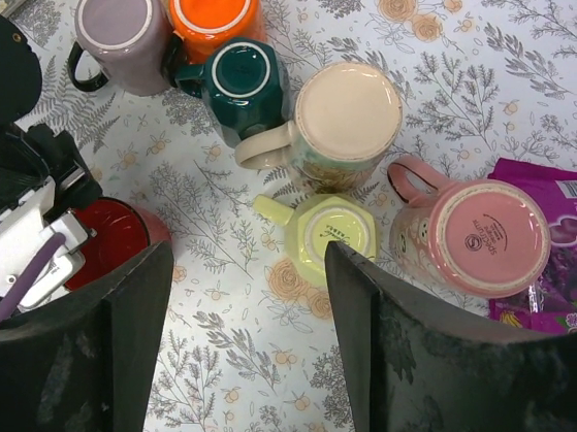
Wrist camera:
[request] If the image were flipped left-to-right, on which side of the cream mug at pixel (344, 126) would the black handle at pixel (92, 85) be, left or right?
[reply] Right.
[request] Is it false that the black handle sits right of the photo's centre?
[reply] Yes.
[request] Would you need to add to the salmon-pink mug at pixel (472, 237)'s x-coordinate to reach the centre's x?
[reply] No.
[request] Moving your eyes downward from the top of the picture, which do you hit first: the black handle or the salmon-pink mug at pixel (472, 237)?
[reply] The black handle.
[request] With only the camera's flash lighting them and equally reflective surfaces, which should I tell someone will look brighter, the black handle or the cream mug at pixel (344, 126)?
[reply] The cream mug.
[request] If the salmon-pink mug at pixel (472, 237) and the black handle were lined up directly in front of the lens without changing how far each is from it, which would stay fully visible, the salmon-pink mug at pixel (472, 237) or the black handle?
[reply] The salmon-pink mug.
